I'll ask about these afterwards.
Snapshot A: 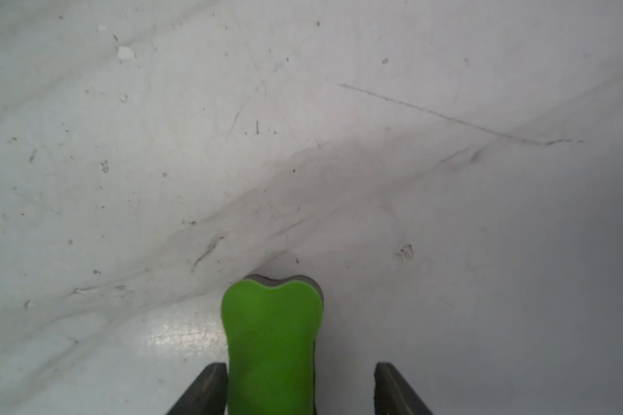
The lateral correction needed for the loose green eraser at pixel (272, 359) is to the left.
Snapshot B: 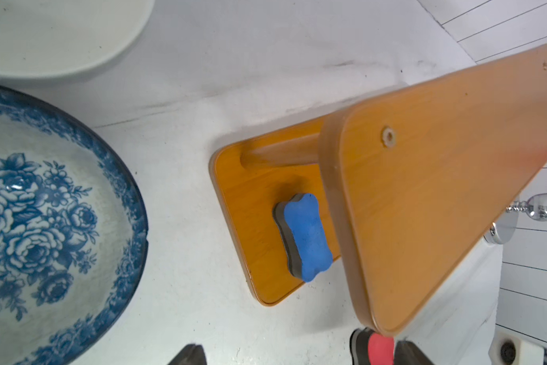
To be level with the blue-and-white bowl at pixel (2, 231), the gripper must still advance 2 inches.
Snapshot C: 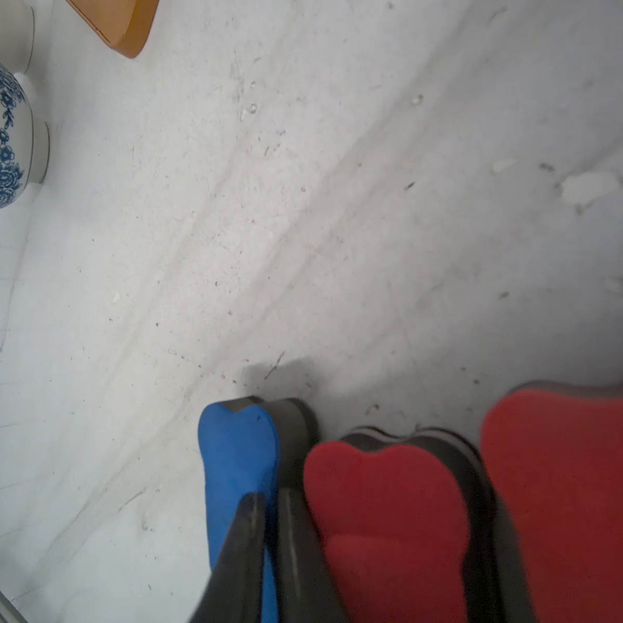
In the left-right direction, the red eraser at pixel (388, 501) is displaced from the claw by 1 inch right.
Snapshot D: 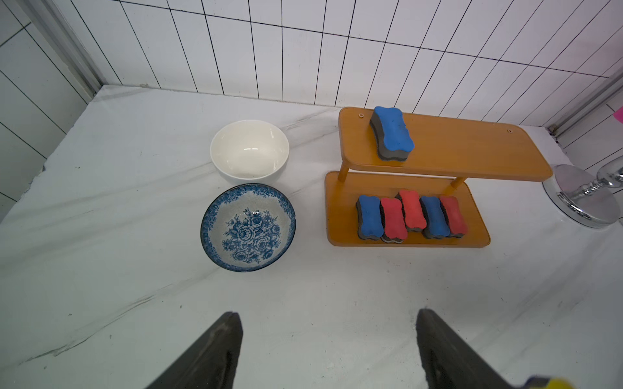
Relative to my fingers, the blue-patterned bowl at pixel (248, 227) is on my left.
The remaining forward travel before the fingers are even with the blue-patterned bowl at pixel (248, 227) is 8 inches.
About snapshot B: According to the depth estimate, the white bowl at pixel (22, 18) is 6 inches from the camera.
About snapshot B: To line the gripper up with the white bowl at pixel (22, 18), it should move 6 inches left and 4 inches up.
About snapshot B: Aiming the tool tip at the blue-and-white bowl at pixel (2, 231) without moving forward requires 6 inches left and 0 inches up.
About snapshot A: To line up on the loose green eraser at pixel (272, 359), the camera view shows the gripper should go up.
